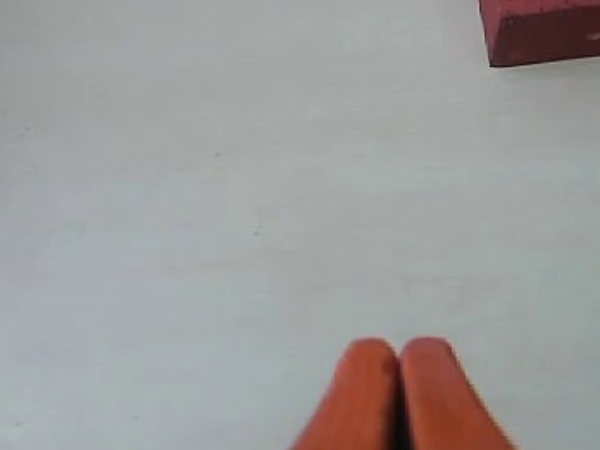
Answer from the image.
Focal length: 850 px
How far back is the point at column 593, row 376 relative to the point at column 400, row 421, as seen by the camera (inches)? Round it. Reply in plain English. Something like 10 inches.
